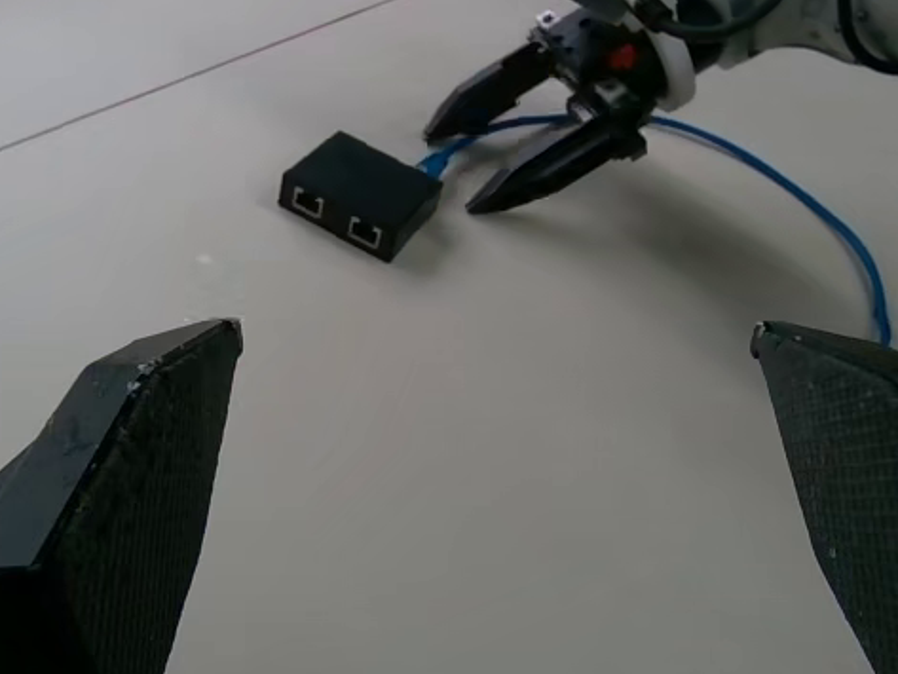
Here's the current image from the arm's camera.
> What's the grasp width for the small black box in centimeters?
5.8 centimeters
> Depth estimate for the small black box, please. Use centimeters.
31.3 centimeters
